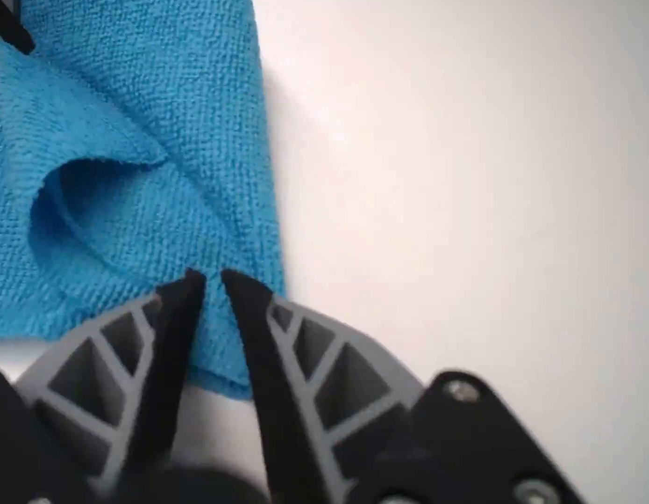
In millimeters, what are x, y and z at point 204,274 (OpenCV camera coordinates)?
(-31, 7, 119)

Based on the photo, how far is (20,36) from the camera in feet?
0.460

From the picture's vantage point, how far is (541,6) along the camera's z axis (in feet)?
0.948

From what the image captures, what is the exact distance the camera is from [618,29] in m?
0.305

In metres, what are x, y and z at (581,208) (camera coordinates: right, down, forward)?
(0.100, -0.015, 0.184)

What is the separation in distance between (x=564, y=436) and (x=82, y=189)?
0.496 feet

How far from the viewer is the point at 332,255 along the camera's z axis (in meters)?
0.141

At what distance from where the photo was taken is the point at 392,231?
0.152 meters

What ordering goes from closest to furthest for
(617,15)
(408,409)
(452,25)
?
(408,409) < (452,25) < (617,15)

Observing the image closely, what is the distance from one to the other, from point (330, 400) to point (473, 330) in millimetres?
67

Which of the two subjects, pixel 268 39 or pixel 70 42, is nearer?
pixel 70 42

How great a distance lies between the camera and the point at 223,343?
0.377 feet

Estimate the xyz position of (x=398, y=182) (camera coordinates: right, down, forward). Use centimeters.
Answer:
(2.7, -2.4, 16.5)

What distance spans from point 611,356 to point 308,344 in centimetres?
10.7

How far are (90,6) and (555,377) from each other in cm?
19.2

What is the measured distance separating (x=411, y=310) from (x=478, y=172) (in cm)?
7.0

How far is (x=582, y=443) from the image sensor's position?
0.430 feet

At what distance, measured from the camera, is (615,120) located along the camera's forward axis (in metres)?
0.230

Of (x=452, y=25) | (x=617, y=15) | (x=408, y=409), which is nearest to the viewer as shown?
(x=408, y=409)

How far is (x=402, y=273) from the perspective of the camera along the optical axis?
0.145 metres

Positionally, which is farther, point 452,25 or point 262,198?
point 452,25

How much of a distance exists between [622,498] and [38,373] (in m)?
0.149

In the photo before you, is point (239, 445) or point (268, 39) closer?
point (239, 445)
